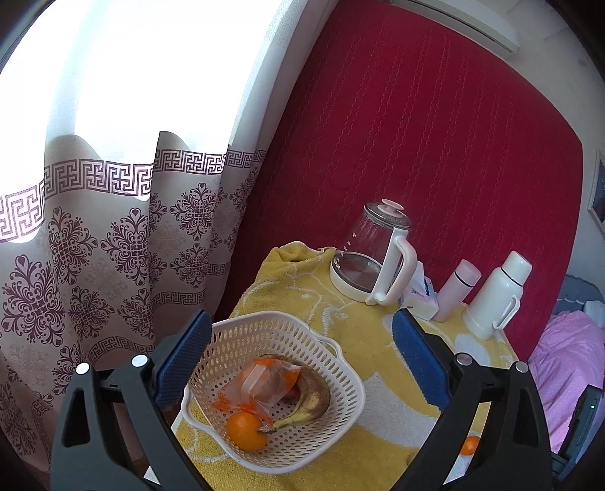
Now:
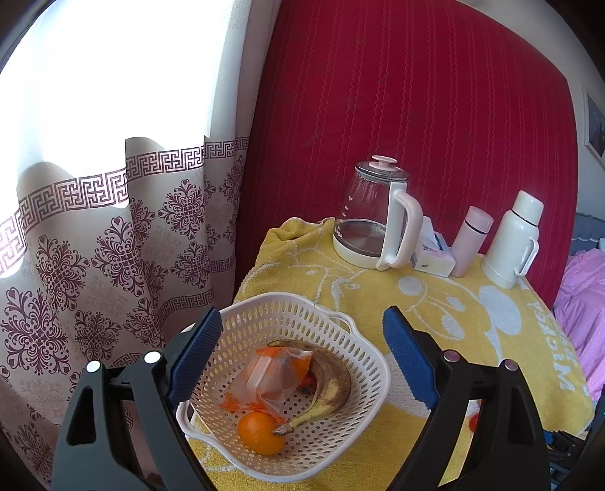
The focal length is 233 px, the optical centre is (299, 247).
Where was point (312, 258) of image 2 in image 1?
[308, 283]
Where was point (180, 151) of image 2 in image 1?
[203, 155]
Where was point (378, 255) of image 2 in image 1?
[369, 291]
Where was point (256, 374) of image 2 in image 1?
[251, 378]
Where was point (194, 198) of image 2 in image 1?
[207, 202]
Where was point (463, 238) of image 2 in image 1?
[450, 287]
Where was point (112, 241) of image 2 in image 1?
[126, 229]
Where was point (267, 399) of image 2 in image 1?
[259, 400]
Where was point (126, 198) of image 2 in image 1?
[148, 192]
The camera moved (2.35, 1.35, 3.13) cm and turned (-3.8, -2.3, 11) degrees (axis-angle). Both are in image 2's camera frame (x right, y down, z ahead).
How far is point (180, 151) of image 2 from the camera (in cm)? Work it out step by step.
Match in image 1: (203, 155)
Lens distortion: too large to triangulate
Depth ≈ 42.0 cm
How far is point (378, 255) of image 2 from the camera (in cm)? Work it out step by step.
Match in image 1: (369, 291)
Lens distortion: small
Without the rotation = (369, 291) rotated by (3.8, 2.3, -11) degrees = (384, 261)
Parallax in x = 384 − 378 = 6 px, too small to triangulate
Depth ≈ 42.2 cm
